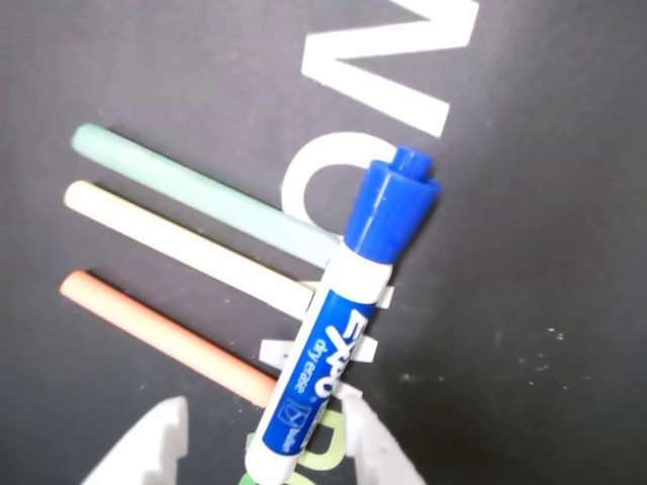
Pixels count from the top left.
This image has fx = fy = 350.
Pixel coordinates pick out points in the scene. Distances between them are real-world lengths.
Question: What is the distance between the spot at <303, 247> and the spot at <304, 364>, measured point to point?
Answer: 3.5 cm

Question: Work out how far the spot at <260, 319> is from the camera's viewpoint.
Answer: 12.0 cm.

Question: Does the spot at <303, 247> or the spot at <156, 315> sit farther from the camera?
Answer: That's the spot at <156, 315>.

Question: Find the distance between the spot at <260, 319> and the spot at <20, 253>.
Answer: Around 9.3 cm.

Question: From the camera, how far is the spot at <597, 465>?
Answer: About 11.8 cm from the camera.

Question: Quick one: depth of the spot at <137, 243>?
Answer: Its depth is about 11.8 cm.

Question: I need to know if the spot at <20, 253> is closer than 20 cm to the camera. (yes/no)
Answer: Yes.

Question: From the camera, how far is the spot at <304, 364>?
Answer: I'd say 10.3 cm.

